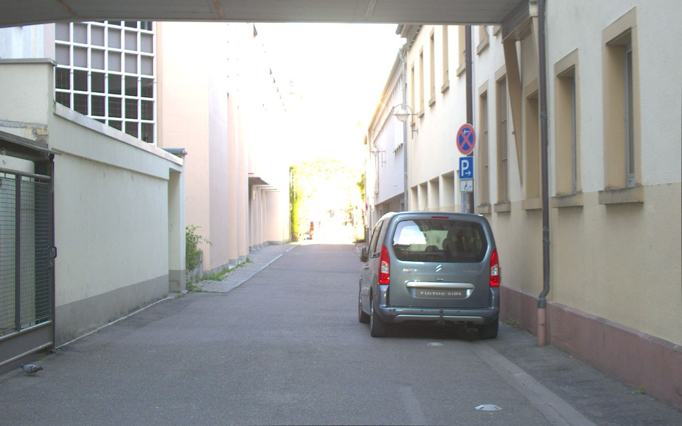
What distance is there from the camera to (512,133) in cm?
2036

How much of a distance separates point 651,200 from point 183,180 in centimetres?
1748

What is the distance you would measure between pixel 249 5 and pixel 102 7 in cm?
202

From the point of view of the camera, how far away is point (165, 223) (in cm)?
2337

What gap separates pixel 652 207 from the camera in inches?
423

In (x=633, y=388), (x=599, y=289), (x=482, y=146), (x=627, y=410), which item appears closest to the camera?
(x=627, y=410)

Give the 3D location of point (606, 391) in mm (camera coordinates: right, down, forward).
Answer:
(2567, 1741, 11674)

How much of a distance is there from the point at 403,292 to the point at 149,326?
14.9 ft

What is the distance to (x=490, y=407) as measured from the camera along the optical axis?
10.8 m

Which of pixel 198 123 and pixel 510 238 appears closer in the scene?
pixel 510 238

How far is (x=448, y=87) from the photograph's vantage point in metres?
31.4

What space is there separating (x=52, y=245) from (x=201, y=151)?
18886 mm

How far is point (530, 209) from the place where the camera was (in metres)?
18.2

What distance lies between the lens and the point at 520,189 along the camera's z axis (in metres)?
19.1

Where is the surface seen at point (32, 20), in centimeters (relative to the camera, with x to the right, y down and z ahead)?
(-426, -261, 1696)

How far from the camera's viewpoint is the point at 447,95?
31428mm

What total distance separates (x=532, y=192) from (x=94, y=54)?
1654 cm

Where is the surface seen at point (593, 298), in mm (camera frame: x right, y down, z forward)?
(2820, 987, 13449)

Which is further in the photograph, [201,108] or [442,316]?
[201,108]

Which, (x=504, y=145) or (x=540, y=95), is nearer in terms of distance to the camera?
(x=540, y=95)

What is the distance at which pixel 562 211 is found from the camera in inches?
586

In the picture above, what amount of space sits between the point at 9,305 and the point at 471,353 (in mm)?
5858

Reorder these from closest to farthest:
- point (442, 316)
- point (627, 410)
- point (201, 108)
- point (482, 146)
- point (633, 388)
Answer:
point (627, 410), point (633, 388), point (442, 316), point (482, 146), point (201, 108)
